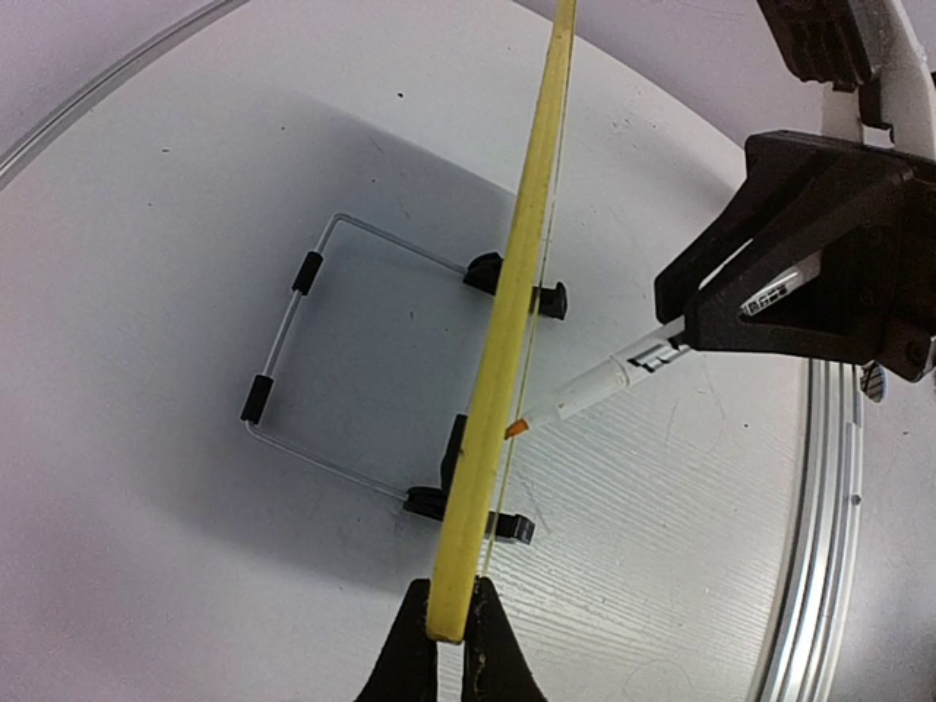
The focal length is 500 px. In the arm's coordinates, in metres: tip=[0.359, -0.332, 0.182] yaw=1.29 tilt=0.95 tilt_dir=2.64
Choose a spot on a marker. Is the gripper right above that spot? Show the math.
Marker: at (658, 350)
Where the gripper would land: (363, 580)
Gap right in the image ≈ 0.055 m
Gap up in the image ≈ 0.059 m
Image right, in the arm's axes = (cos(yaw), sin(yaw)) = (cos(1.29), sin(1.29)) = (0.277, 0.961)
Image up, in the arm's axes = (-sin(yaw), cos(yaw)) = (-0.961, 0.277)
Move = gap right × image right + gap up × image up = 0.055 × (0.277, 0.961) + 0.059 × (-0.961, 0.277) = (-0.041, 0.069) m
New position = tip + move = (0.359, -0.332) + (-0.041, 0.069) = (0.318, -0.263) m
Distance to move = √((-0.041)² + 0.069²) = 0.080 m
Lined up (within 0.02 m)? 0.080 ≥ 0.02, so no
